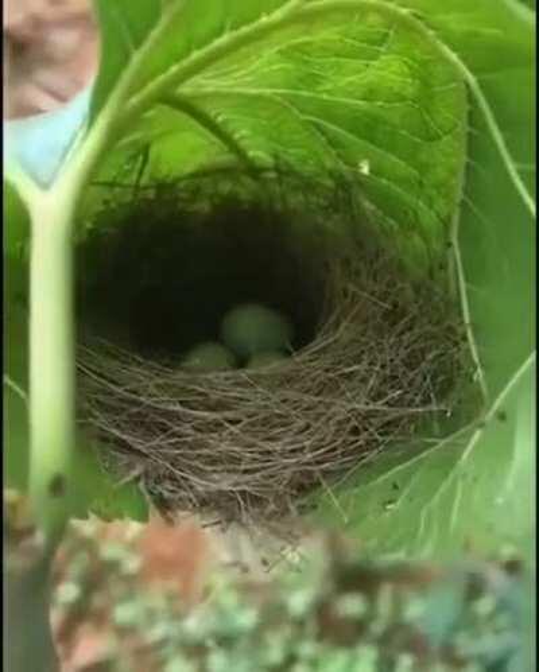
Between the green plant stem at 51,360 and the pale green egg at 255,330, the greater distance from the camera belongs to the pale green egg.
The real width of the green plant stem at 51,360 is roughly 0.007 m.
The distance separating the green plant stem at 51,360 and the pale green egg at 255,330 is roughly 0.130 m.
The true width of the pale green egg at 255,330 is 0.011 m.
